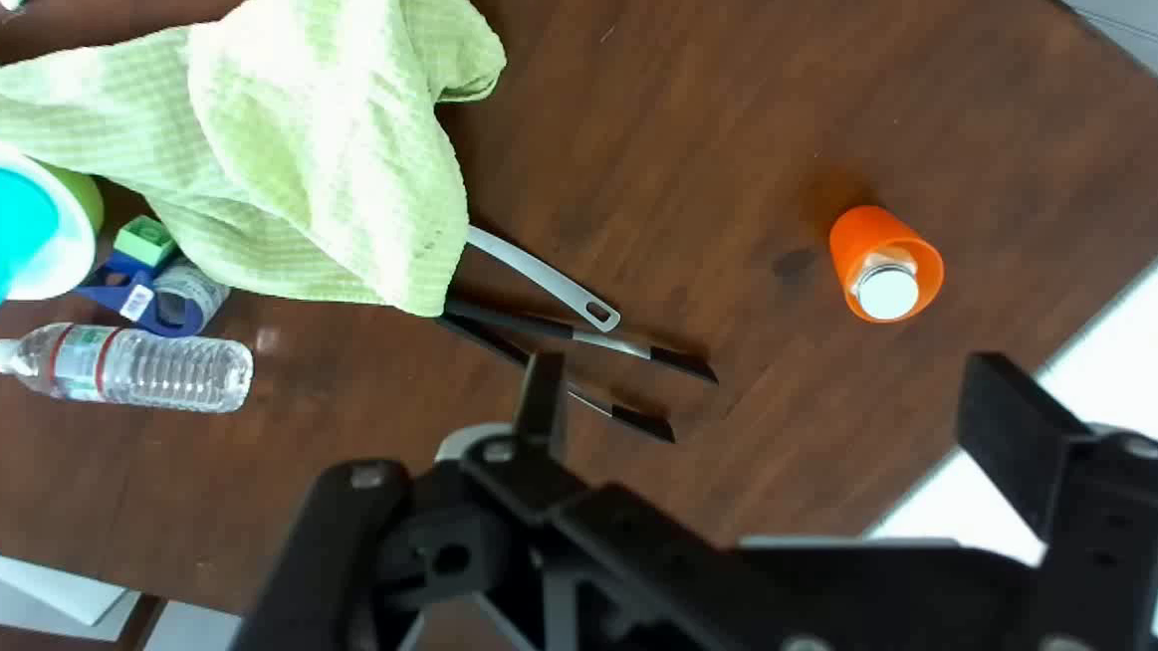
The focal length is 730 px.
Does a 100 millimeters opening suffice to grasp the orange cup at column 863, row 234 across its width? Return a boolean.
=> True
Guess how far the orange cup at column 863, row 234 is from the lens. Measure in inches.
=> Looking through the camera, the orange cup at column 863, row 234 is about 23.0 inches away.
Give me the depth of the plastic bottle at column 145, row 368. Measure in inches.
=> The plastic bottle at column 145, row 368 lies at roughly 23.3 inches from the camera.
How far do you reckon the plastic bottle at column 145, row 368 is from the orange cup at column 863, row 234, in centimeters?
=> Measured point to point, the plastic bottle at column 145, row 368 and the orange cup at column 863, row 234 are 58.9 centimeters apart.
